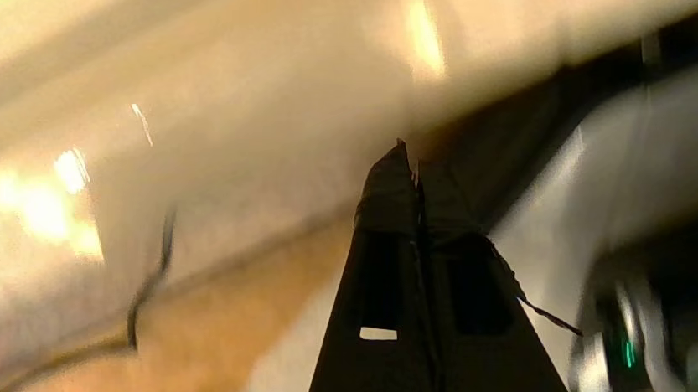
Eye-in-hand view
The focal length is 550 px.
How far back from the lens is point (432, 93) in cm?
It's about 51.0 centimeters away.
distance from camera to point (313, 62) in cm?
48.9 centimeters or so.
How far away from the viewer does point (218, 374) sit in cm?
It's 66.5 centimeters away.
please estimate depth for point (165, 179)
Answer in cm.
Approximately 53.7 centimeters.
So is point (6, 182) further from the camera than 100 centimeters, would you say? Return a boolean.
False
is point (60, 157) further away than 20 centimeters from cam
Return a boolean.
True
